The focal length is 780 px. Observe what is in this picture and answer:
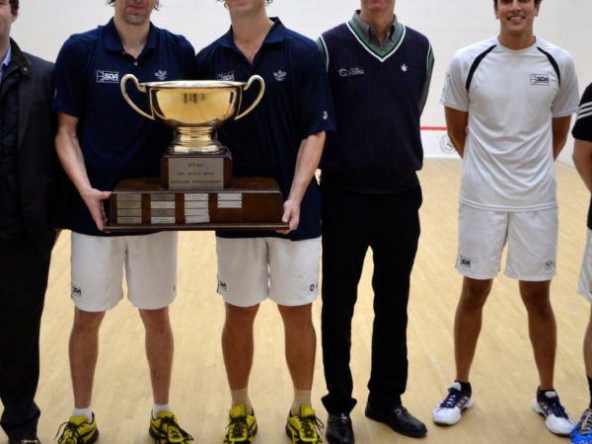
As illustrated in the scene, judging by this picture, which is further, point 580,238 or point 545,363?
point 580,238

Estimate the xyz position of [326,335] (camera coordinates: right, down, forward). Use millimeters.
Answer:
(89, 336, 2328)

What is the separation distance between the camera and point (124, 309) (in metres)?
3.50

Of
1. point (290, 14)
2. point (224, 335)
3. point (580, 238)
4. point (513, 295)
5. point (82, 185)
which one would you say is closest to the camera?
point (82, 185)

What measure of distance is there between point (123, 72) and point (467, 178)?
42.6 inches

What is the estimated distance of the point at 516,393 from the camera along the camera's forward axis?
267 centimetres

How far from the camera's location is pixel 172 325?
336cm

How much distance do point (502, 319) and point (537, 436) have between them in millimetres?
1098

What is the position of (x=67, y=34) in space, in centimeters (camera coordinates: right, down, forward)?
(-228, -187, 769)

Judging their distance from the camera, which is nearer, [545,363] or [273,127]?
[273,127]

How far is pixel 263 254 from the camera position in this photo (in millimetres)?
2192

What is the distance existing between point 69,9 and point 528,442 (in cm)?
665

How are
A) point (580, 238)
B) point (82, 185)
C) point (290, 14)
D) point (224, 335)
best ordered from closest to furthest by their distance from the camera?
point (82, 185), point (224, 335), point (580, 238), point (290, 14)

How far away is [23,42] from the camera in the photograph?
7707 mm

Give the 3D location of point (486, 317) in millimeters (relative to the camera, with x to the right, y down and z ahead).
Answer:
(837, 416, 3462)

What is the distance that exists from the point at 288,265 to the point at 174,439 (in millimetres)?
593

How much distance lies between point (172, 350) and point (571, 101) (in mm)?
1403

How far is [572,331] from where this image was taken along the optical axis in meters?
3.29

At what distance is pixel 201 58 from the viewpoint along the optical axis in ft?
6.97

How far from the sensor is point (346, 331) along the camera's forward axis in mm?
2317

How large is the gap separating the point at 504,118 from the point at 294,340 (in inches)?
35.0

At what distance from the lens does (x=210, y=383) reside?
2.74 meters

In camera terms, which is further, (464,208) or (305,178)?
(464,208)
